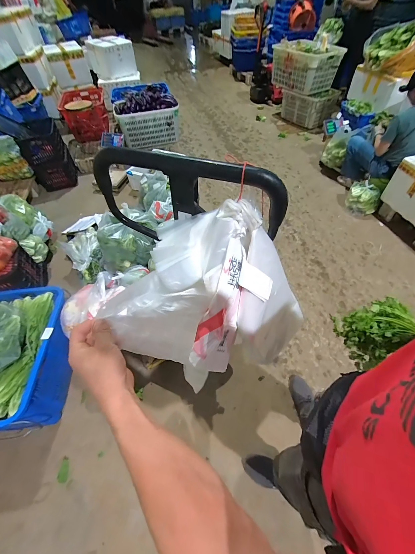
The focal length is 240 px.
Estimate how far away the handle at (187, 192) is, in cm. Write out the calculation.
Edge pixels: (94, 178), (288, 203)
Actual size ≈ 41.6 cm
Size in pixels = √((288 - 94)² + (203 - 178)²) = 196 px
Depth = focal length × actual size / size in pixels = 240 × 41.6 / 196 = 50.9 cm
